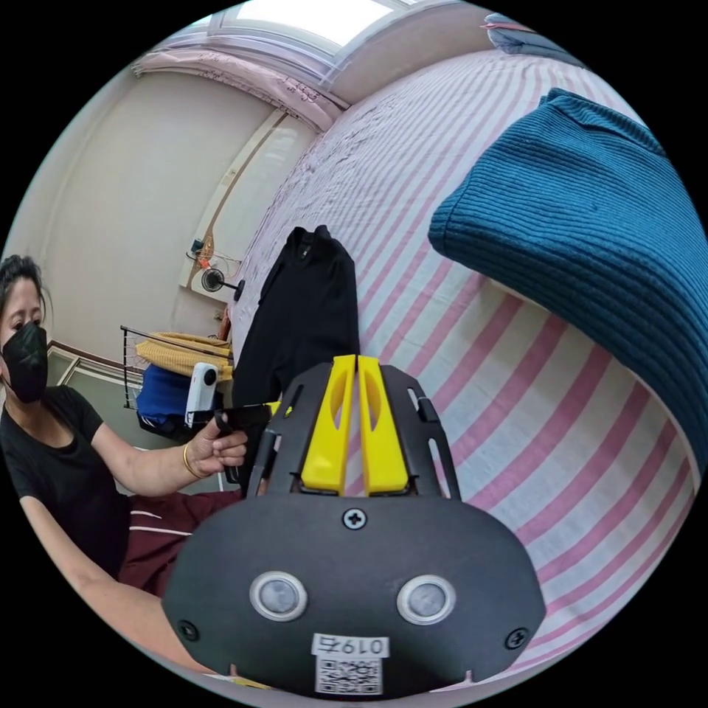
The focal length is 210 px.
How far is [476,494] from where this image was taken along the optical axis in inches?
5.12

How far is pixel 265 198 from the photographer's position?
1775 mm

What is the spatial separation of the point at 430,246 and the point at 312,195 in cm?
92.8

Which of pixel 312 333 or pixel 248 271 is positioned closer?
pixel 312 333

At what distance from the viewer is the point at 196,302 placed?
210.3cm

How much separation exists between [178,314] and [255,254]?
4.919 ft

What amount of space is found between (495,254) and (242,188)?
2.719 metres

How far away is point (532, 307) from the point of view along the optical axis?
138 millimetres

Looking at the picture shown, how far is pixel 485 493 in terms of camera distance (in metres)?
0.125

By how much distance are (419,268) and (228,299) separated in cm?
258.0

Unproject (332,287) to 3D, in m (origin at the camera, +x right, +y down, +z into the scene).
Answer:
(-0.047, -0.139, 0.395)

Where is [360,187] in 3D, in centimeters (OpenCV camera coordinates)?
(1.0, -45.3, 44.1)

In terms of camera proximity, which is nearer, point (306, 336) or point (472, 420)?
point (472, 420)

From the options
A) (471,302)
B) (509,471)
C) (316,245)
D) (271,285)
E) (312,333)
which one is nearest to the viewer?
(509,471)

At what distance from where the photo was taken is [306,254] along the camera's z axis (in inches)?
23.07

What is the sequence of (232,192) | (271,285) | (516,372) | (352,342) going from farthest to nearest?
(232,192), (271,285), (352,342), (516,372)

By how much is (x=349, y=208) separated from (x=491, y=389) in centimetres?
53.9

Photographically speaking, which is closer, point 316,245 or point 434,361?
point 434,361

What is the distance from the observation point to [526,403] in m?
0.126

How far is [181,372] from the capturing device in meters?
1.297

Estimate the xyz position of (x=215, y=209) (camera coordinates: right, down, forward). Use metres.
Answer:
(-1.573, -1.656, 1.611)

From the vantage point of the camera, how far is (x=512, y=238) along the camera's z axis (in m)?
0.095

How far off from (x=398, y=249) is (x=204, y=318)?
9.456 ft
